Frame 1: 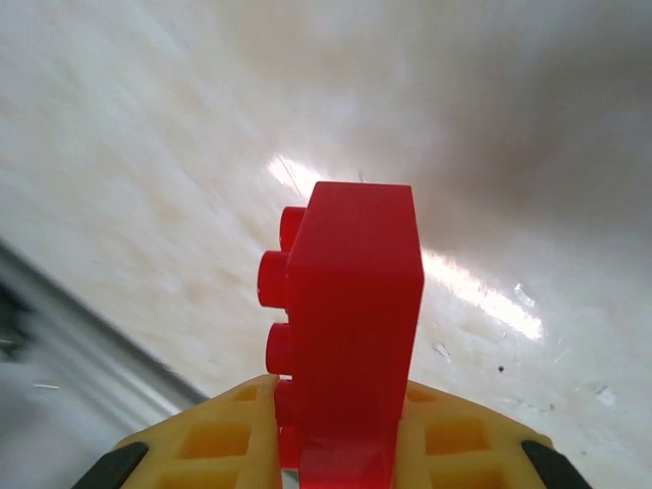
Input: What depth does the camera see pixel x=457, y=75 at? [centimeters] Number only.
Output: 11.5
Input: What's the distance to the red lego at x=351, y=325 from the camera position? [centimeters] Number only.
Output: 6.0
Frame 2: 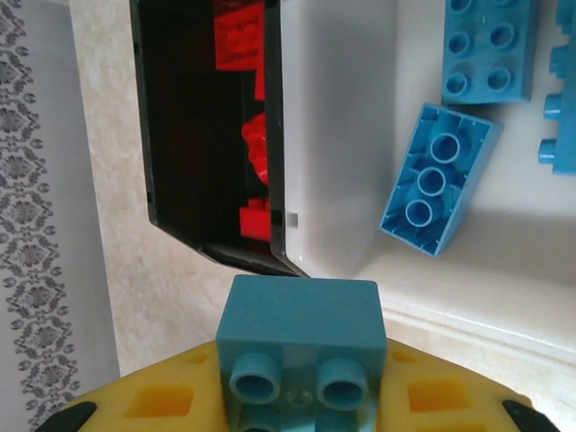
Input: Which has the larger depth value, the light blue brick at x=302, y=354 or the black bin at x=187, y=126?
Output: black bin
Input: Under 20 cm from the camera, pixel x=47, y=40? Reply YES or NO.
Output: NO.
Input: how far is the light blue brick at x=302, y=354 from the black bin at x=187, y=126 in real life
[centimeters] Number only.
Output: 20.9
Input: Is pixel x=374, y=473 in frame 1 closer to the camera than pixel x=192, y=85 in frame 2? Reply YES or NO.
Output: YES.
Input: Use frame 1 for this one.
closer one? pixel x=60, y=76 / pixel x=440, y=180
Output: pixel x=440, y=180
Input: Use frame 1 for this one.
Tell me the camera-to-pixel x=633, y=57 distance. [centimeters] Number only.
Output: 9.8
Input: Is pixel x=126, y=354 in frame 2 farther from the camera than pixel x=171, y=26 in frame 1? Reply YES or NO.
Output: YES.
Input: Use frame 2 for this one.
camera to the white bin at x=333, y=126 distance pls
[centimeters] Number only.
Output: 16.5
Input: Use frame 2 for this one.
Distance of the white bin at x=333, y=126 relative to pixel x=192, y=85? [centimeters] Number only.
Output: 12.6
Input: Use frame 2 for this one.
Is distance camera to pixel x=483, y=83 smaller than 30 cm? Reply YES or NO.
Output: YES.
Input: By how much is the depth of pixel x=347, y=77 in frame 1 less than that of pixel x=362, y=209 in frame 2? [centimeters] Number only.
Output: 6.1
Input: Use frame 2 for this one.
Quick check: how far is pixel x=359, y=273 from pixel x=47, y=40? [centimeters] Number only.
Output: 55.6
